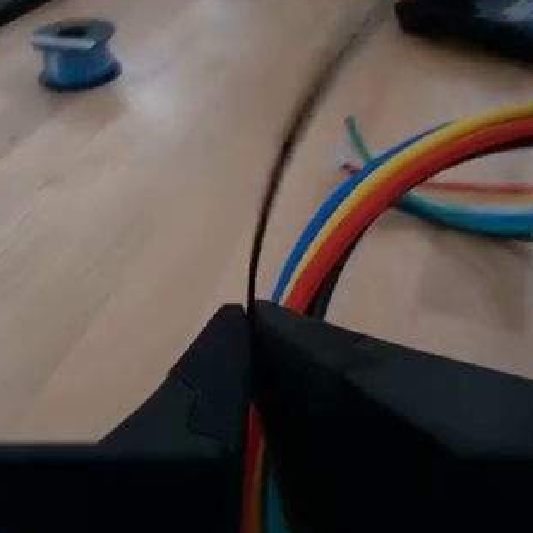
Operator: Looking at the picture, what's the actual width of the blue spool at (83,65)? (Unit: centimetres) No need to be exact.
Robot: It measures about 5 cm.
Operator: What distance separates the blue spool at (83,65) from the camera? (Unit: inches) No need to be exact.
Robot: Roughly 16 in from the viewpoint.
